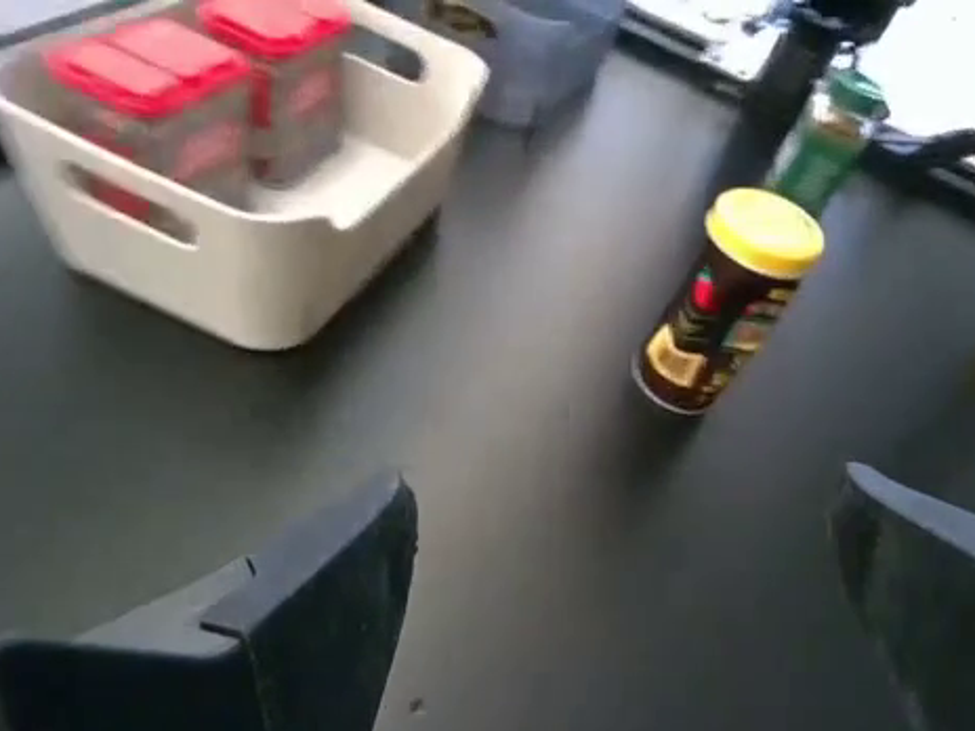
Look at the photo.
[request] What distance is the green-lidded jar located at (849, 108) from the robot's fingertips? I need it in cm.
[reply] 44.1 cm in a straight line.
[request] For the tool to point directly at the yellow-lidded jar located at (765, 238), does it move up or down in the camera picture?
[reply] The answer is up.
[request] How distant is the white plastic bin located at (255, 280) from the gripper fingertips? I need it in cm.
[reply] Around 21.7 cm to the white plastic bin located at (255, 280).
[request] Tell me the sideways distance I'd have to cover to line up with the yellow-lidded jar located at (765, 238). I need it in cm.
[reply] Roughly 7.6 cm right.
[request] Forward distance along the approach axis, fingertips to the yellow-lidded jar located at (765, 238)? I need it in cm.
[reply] 19.2 cm along the approach axis.
